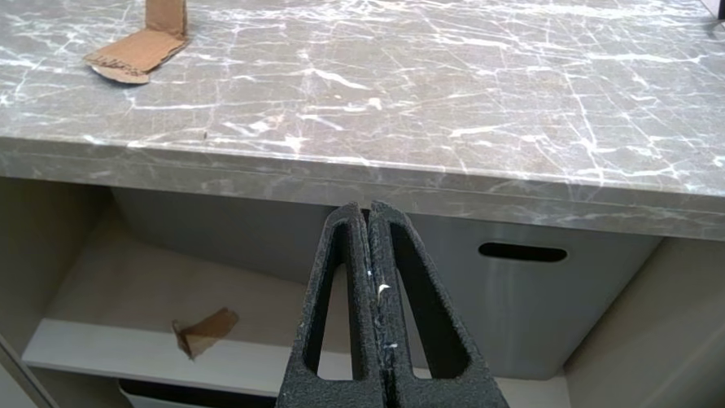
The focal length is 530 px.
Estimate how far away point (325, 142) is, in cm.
32.8
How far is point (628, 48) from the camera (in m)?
0.414
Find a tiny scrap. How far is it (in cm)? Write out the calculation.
Position in the image: (205, 330)
Endpoints: (178, 342), (238, 322)
Apparent span = √((238 - 178)² + (342 - 322)²) = 63 px
True span ≈ 8.4 cm
Distance from the camera = focal length × true span / apparent span = 530 × 8.4 / 63 = 70.7 cm
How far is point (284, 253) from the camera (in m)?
0.726
